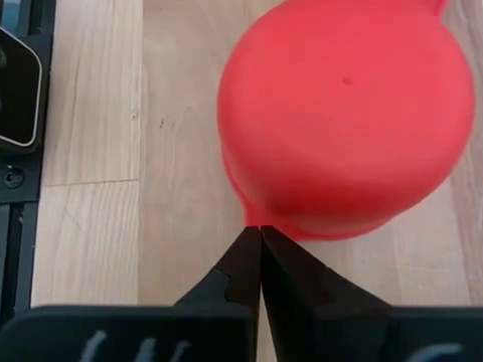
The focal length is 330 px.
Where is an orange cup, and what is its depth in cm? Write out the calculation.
Location: (346, 97)
Endpoints: (218, 120), (472, 120)
Span in the image = 472 − 218 = 254 px
Real span ≈ 5.7 cm
Distance = focal length × real span / span in the image = 330 × 5.7 / 254 = 7.4 cm
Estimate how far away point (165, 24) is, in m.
0.140
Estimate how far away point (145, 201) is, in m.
0.125
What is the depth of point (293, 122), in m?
0.073
